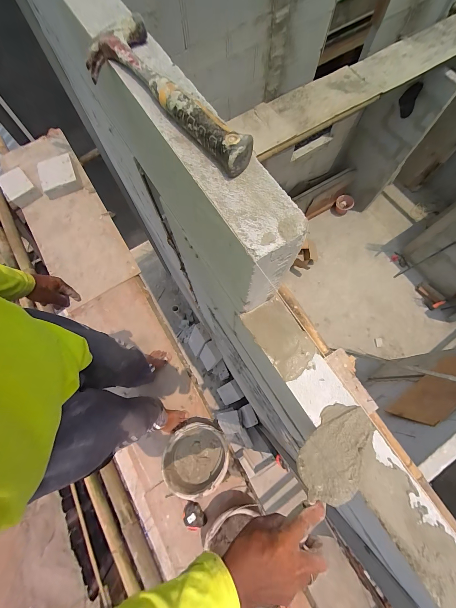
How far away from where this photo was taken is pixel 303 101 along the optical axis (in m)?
1.961

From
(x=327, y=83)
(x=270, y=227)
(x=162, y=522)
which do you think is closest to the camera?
(x=270, y=227)

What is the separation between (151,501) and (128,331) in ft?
2.433

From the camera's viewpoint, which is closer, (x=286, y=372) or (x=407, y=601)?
(x=286, y=372)

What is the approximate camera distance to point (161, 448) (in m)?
1.124

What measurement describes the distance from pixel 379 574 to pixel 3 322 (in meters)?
0.822

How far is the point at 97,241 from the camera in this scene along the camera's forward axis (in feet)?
4.937

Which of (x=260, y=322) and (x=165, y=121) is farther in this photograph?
(x=260, y=322)

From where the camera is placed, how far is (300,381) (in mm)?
405

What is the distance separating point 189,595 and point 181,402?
914mm

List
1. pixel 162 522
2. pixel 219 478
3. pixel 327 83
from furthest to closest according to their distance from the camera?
pixel 327 83 → pixel 162 522 → pixel 219 478

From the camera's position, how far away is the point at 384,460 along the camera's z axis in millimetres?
370

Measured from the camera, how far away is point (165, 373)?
4.081 feet

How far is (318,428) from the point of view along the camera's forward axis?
1.252ft

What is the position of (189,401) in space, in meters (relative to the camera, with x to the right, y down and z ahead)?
(-0.175, 0.446, 1.179)

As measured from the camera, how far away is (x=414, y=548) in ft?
1.106

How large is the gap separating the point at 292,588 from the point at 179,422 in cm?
90.7

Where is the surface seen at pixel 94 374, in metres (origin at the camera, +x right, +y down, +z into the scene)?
(-0.300, 0.159, 0.577)

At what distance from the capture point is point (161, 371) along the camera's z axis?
4.083 ft

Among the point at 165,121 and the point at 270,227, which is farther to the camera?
the point at 165,121

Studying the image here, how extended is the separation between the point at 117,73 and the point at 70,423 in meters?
0.561

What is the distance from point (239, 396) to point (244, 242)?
2.755 meters

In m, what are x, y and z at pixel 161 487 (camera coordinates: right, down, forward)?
(-0.274, 0.762, 1.064)
